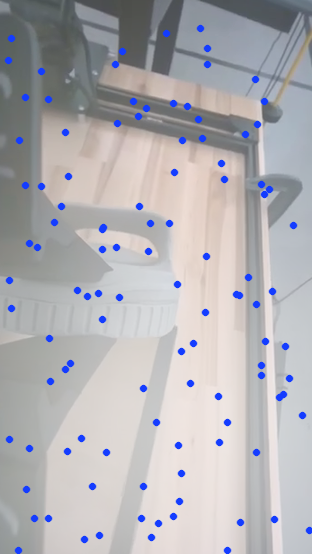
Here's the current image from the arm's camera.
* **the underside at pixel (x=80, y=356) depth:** 0.077 m
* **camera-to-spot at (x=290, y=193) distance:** 0.512 m
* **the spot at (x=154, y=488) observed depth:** 0.308 m
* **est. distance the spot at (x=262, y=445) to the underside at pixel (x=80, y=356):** 0.344 m
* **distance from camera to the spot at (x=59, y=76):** 0.486 m
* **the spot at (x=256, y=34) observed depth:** 2.537 m
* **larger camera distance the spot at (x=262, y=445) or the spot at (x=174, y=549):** the spot at (x=262, y=445)
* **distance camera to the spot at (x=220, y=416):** 0.350 m
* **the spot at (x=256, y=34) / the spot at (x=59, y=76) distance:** 2.917 m
